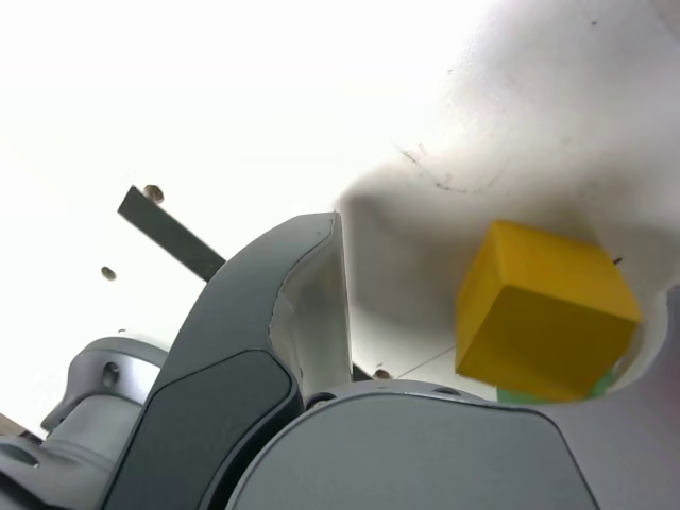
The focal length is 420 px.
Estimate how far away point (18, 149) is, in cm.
18.4
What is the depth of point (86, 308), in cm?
23.3
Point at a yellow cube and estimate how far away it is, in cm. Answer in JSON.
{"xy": [548, 312], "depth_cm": 11.6}
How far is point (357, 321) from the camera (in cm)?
18.8
